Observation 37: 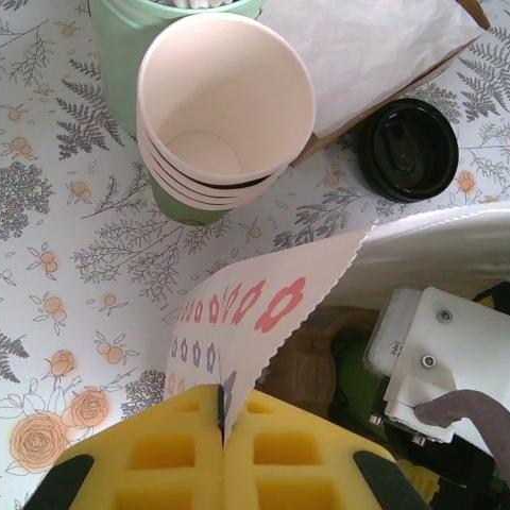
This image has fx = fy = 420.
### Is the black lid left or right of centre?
right

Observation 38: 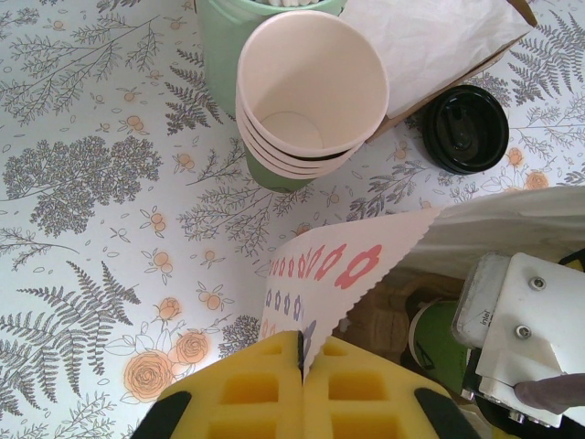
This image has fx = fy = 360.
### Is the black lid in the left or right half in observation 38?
right

